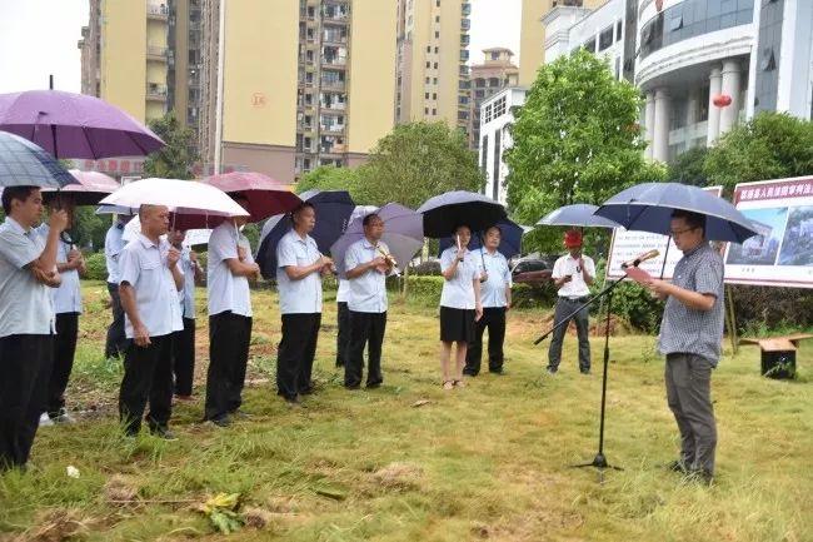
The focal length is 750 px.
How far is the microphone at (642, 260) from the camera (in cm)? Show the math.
Edge pixels: (623, 268), (658, 250)
Actual size across the view ≈ 24.3 cm
Size in pixels = √((658 − 623)² + (268 − 250)²) = 39 px
Depth = focal length × actual size / size in pixels = 750 × 24.3 / 39 = 467.3 cm
